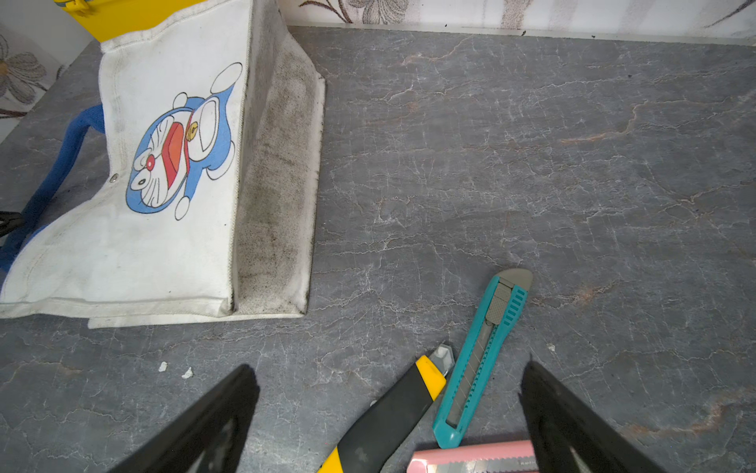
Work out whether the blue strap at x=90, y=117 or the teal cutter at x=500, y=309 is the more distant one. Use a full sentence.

Between the blue strap at x=90, y=117 and the teal cutter at x=500, y=309, the greater distance from the camera belongs to the blue strap.

